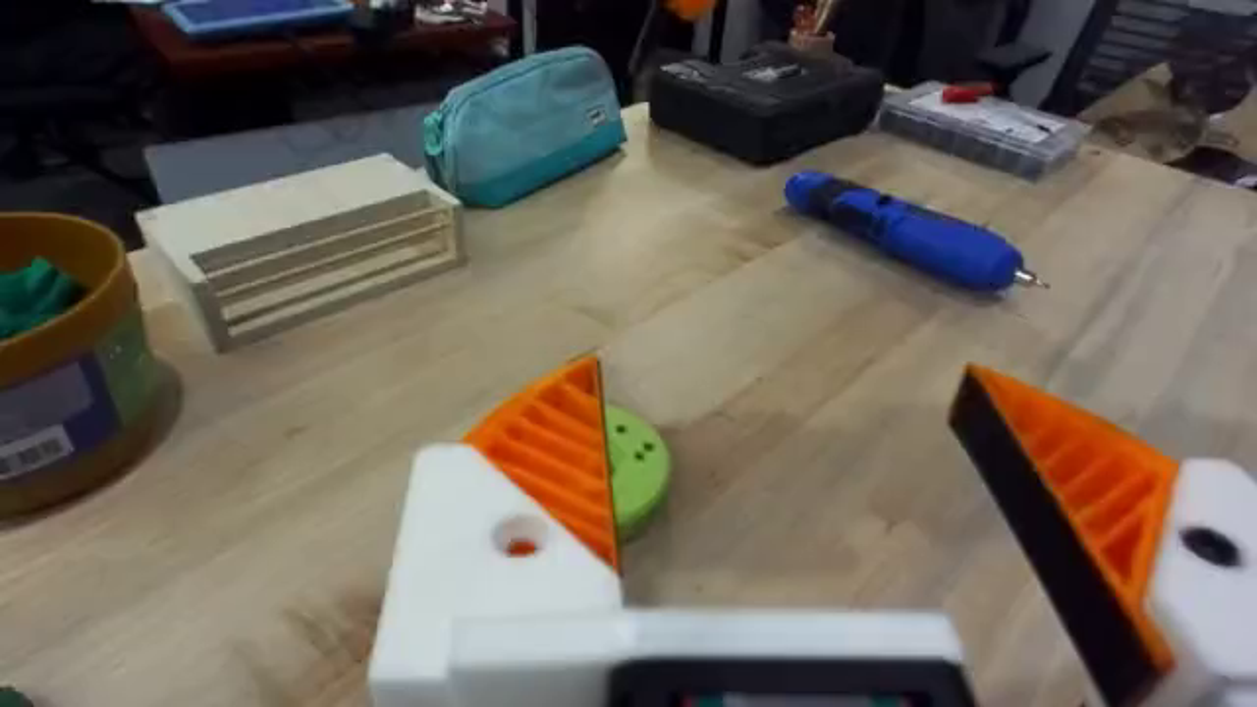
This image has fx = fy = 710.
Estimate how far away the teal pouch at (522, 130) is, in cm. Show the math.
Real span ≈ 10.5 cm
Edge pixels: (494, 70), (548, 183)
Span in the image = sqrt((548 - 494)^2 + (183 - 70)^2) = 125 px
Depth = focal length * real span / span in the image = 710 * 10.5 / 125 = 59.6 cm
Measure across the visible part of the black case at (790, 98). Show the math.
Real span ≈ 26.2 cm
Edge pixels: (656, 125), (883, 80)
Span in the image = sqrt((883 - 656)^2 + (125 - 80)^2) = 231 px
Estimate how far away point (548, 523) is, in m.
0.13
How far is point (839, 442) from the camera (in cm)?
41.8
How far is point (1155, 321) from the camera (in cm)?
54.5
